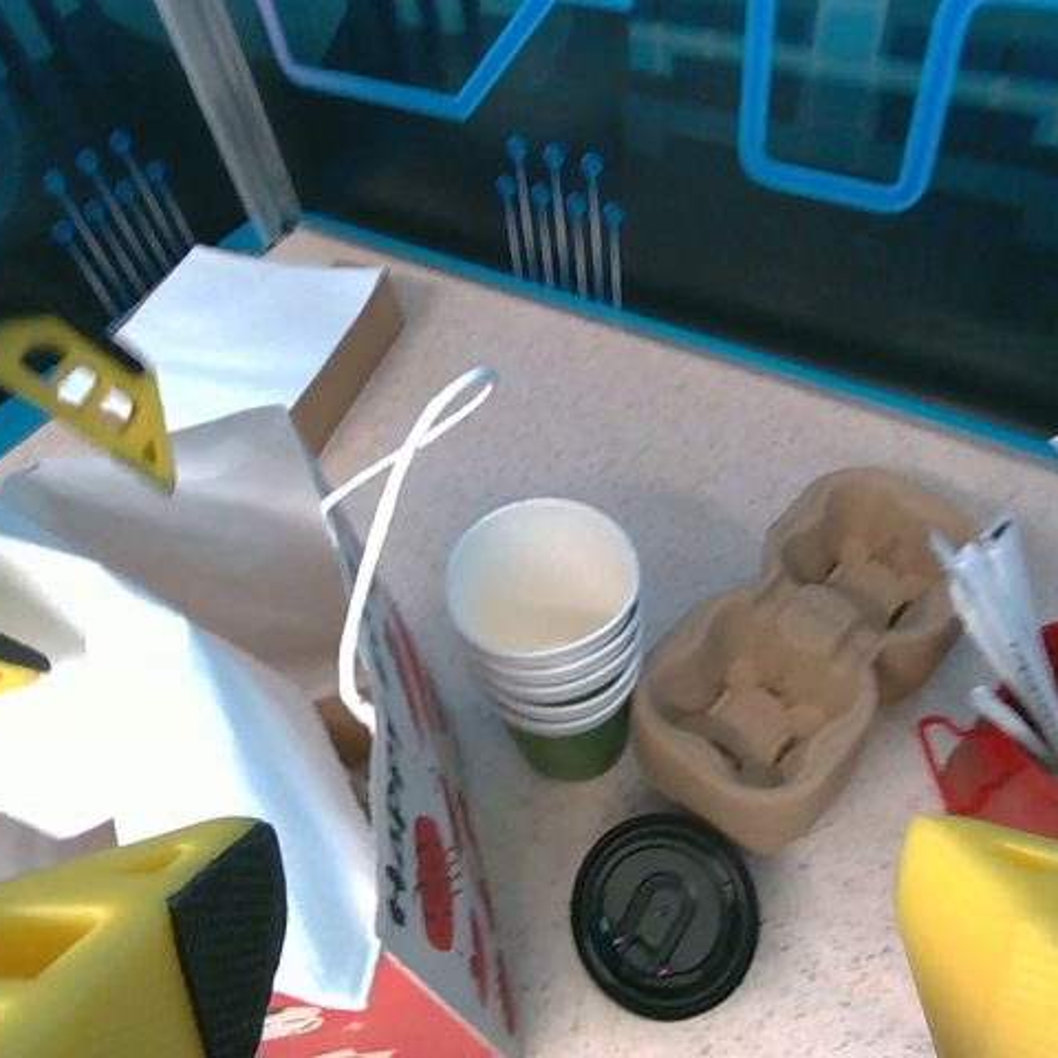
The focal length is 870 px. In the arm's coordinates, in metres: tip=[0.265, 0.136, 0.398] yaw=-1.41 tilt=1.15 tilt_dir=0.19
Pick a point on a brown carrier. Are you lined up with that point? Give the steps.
Brown carrier: pixel (799, 662)
Spot straight below the gripper: below the image
Error right in the image ≈ 0.088 m
Error up in the image ≈ 0.197 m
Image right, in the arm's axes = (cos(yaw), sin(yaw)) = (cos(-1.41), sin(-1.41)) = (0.160, -0.987)
Image up, in the arm's axes = (-sin(yaw), cos(yaw)) = (0.987, 0.160)
Move = error right × image right + error up × image up = 0.088 × (0.160, -0.987) + 0.197 × (0.987, 0.160) = (0.209, -0.055) m
New position = tip + move = (0.265, 0.136) + (0.209, -0.055) = (0.474, 0.081) m
Distance to move = √(0.209² + (-0.055)²) = 0.216 m
Lined up (within 0.02 m)? 0.216 ≥ 0.02, so no
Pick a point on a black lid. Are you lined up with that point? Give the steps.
Black lid: pixel (664, 915)
Spot straight below the gripper: below the image
Error right in the image ≈ 0.012 m
Error up in the image ≈ 0.090 m
Image right, in the arm's axes = (cos(yaw), sin(yaw)) = (cos(-1.41), sin(-1.41)) = (0.160, -0.987)
Image up, in the arm's axes = (-sin(yaw), cos(yaw)) = (0.987, 0.160)
Move = error right × image right + error up × image up = 0.012 × (0.160, -0.987) + 0.090 × (0.987, 0.160) = (0.091, 0.003) m
New position = tip + move = (0.265, 0.136) + (0.091, 0.003) = (0.356, 0.139) m
Distance to move = √(0.091² + 0.003²) = 0.091 m
Lined up (within 0.02 m)? 0.091 ≥ 0.02, so no
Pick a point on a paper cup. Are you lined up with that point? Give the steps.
Paper cup: pixel (547, 598)
Spot straight below the gripper: below the image
Error right in the image ≈ -0.034 m
Error up in the image ≈ 0.203 m
Image right, in the arm's axes = (cos(yaw), sin(yaw)) = (cos(-1.41), sin(-1.41)) = (0.160, -0.987)
Image up, in the arm's axes = (-sin(yaw), cos(yaw)) = (0.987, 0.160)
Move = error right × image right + error up × image up = -0.034 × (0.160, -0.987) + 0.203 × (0.987, 0.160) = (0.195, 0.066) m
New position = tip + move = (0.265, 0.136) + (0.195, 0.066) = (0.460, 0.202) m
Distance to move = √(0.195² + 0.066²) = 0.206 m
Lined up (within 0.02 m)? 0.206 ≥ 0.02, so no
